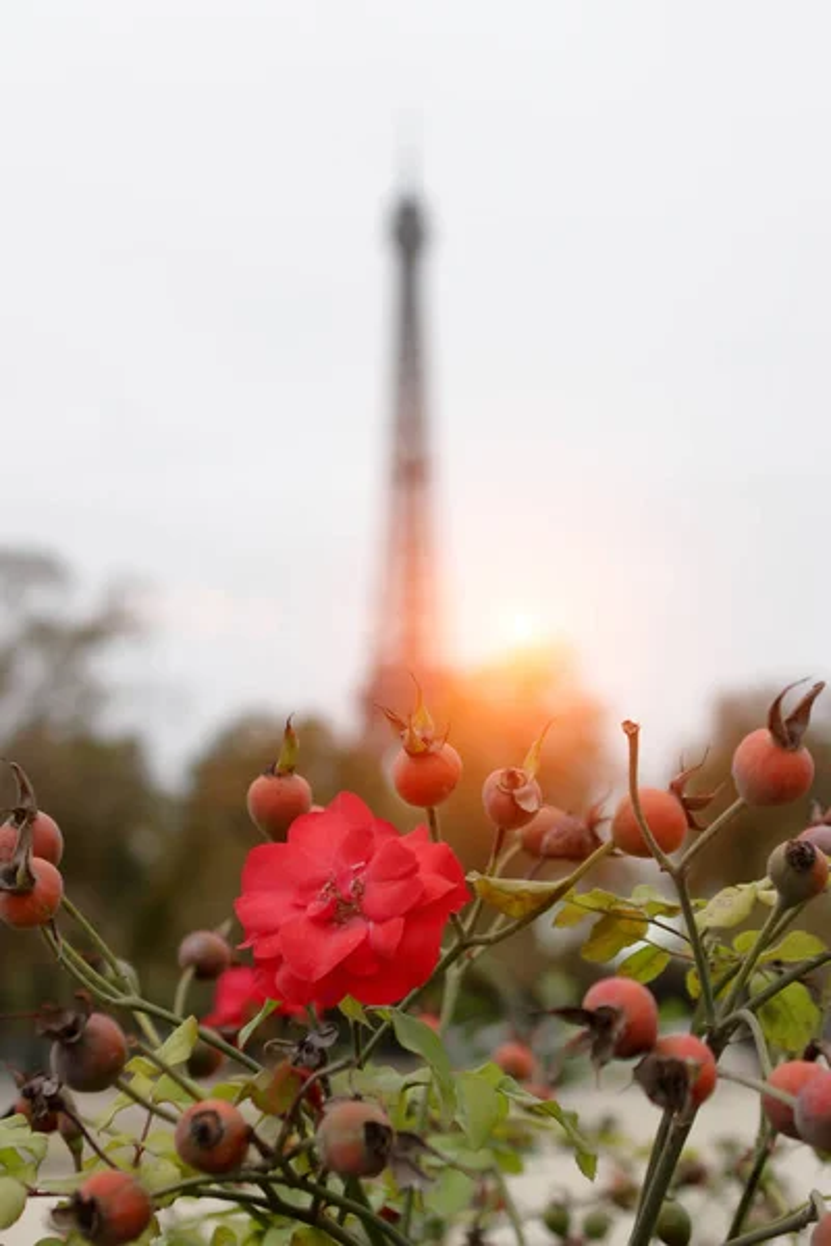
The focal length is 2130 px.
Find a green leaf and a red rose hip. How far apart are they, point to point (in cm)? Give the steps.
Green leaf: pixel (424, 1049), depth ≈ 60.5 cm
Red rose hip: pixel (775, 756), depth ≈ 62.3 cm
Offset in the image plane ≈ 13.1 cm
Depth offset = 62.3 - 60.5 = 1.8 cm
Total distance = √(offset in the image plane² + depth offset²) = √(13.1² + 1.8²) = 13.2 cm
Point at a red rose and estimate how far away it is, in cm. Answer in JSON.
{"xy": [347, 906], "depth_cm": 64.1}
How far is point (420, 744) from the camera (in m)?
0.68
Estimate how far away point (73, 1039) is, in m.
0.59
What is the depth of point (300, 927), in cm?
63.0
